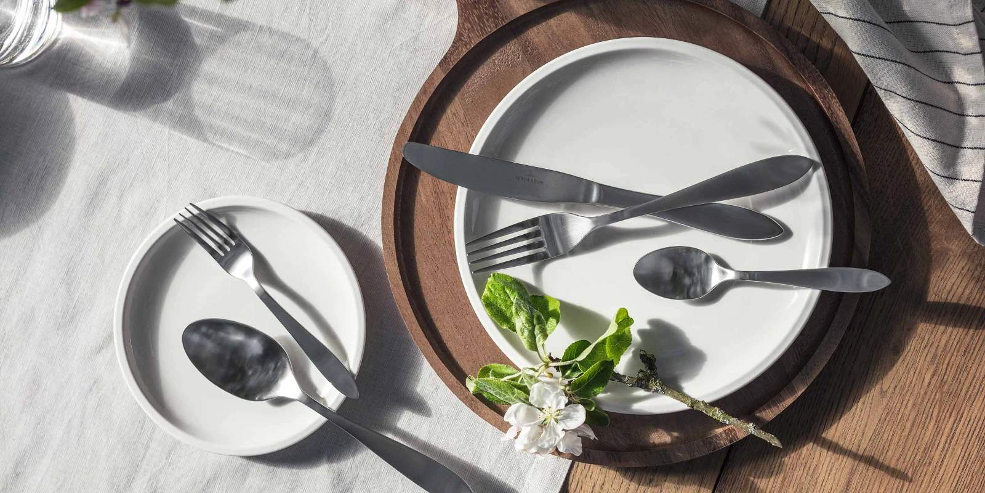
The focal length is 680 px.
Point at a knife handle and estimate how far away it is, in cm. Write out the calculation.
Position in the image: (702, 215)
Edges: (599, 193), (782, 231)
Size in pixels = √((782 - 599)² + (231 - 193)²) = 187 px
Actual size ≈ 11.2 cm
Depth = focal length · actual size / size in pixels = 680 · 11.2 / 187 = 40.7 cm
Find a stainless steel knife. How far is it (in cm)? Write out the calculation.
Position in the image: (575, 190)
Edges: (404, 157), (782, 231)
Size in pixels = √((782 - 404)² + (231 - 157)²) = 385 px
Actual size ≈ 23.4 cm
Depth = focal length · actual size / size in pixels = 680 · 23.4 / 385 = 41.3 cm
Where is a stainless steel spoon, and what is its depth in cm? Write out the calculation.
Position in the image: (709, 274)
Edges: (633, 270), (889, 282)
Size in pixels = √((889 - 633)² + (282 - 270)²) = 256 px
Actual size ≈ 15.5 cm
Depth = focal length · actual size / size in pixels = 680 · 15.5 / 256 = 41.2 cm
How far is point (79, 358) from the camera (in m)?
0.486
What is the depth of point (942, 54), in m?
0.411
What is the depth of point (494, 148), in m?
0.429
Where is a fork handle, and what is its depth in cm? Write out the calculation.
Position in the image: (723, 187)
Edges: (597, 223), (812, 162)
Size in pixels = √((812 - 597)² + (223 - 162)²) = 223 px
Actual size ≈ 13.1 cm
Depth = focal length · actual size / size in pixels = 680 · 13.1 / 223 = 39.9 cm
